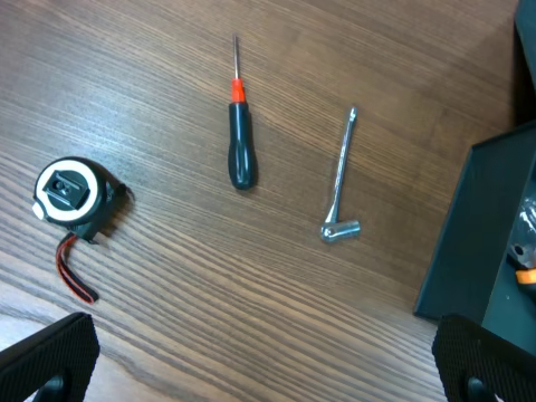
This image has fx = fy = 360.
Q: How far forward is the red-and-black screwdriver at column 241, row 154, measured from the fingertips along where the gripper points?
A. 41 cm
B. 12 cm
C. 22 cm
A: C.
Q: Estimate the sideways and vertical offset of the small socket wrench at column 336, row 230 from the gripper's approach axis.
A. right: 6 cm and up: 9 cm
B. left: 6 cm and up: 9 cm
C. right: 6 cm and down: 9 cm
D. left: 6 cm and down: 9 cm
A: C.
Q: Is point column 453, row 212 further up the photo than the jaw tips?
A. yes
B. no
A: A.
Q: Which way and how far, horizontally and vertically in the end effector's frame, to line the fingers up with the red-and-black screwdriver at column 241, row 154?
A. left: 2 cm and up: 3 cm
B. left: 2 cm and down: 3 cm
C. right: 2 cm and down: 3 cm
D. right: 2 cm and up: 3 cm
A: B.
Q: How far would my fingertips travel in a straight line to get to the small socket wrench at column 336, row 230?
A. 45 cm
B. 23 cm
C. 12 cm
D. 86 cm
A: B.
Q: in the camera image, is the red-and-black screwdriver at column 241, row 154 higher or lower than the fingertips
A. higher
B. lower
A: A.
